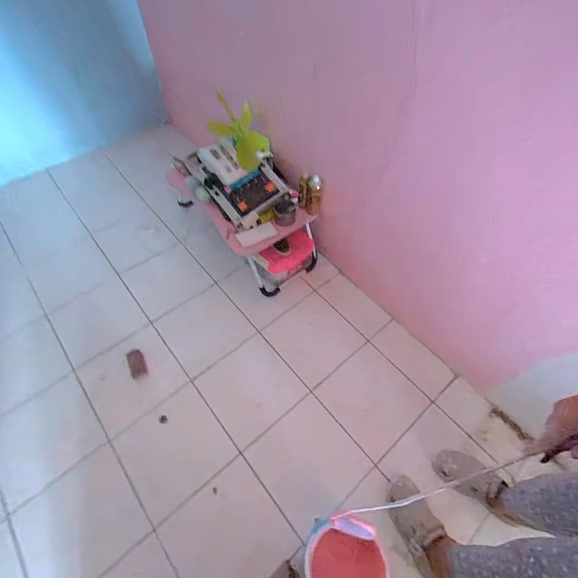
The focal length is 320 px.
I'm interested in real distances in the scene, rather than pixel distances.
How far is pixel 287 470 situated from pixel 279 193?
3.107 feet

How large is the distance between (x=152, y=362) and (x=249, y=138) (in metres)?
0.935

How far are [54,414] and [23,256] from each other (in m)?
0.902

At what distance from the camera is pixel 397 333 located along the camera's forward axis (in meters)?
1.288

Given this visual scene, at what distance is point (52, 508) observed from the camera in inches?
40.06

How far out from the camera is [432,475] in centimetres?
97.5

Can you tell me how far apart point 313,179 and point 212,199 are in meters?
0.408

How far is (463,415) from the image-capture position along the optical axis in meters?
1.114

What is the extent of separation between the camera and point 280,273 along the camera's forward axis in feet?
4.313

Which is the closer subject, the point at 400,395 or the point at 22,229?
the point at 400,395

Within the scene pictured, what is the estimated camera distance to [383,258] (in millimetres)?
1431

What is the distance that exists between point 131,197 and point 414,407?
168.1 cm

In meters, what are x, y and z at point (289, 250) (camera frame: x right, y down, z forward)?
(0.001, -0.153, 1.276)

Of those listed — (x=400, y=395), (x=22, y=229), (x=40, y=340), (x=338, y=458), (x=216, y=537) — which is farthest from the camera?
(x=22, y=229)

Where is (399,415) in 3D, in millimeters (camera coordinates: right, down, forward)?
(386, 442, 1117)

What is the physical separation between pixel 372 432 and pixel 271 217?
84.5cm

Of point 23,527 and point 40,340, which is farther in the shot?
point 40,340

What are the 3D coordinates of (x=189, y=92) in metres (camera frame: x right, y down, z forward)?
(-0.365, -0.724, 1.172)

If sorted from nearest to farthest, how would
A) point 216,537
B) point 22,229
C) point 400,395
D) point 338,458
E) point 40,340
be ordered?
point 216,537 < point 338,458 < point 400,395 < point 40,340 < point 22,229

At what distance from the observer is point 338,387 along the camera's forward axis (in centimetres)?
115.0

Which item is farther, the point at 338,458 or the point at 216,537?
the point at 338,458

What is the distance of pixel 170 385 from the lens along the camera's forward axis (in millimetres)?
1256

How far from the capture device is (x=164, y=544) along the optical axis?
2.951ft
